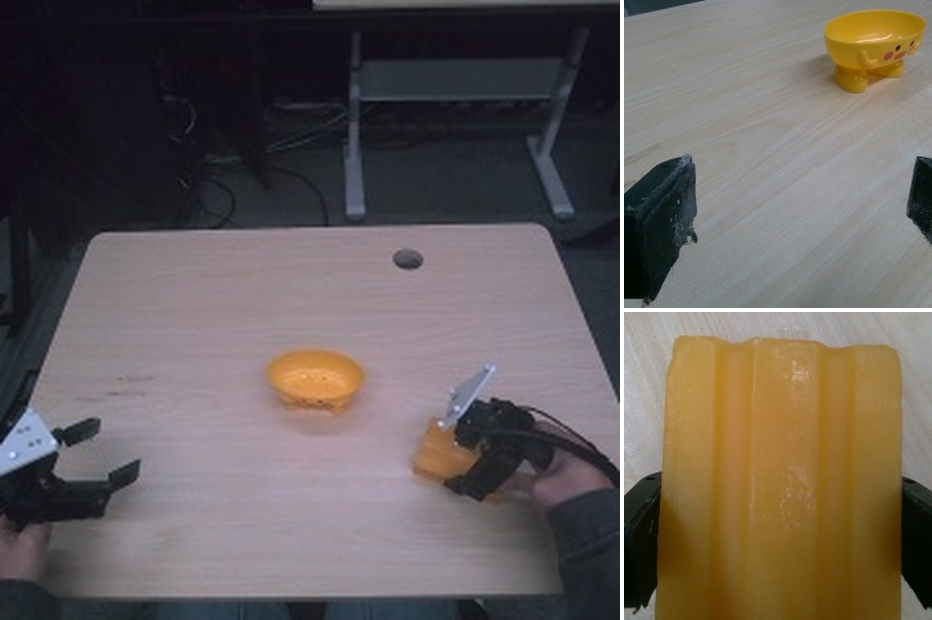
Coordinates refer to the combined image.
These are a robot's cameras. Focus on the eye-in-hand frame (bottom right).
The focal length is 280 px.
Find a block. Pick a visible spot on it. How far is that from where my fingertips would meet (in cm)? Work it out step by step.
Where the fingertips would meet: at (768, 482), depth ≈ 11.2 cm
Block: at (781, 480), depth ≈ 6.8 cm
Forward = object depth - fingertip depth = 6.8 - 11.2 = -4.4 cm
Right of the fingertips ≈ 0.0 cm
Down from the fingertips ≈ -0.3 cm
Distance = sqrt(forward^2 + right^2 + down^2) = sqrt((-4.4)^2 + 0.0^2 + (-0.3)^2) = 4.4 cm
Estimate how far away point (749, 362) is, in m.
0.070
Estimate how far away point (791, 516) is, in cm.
6.8
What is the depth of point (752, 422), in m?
0.069
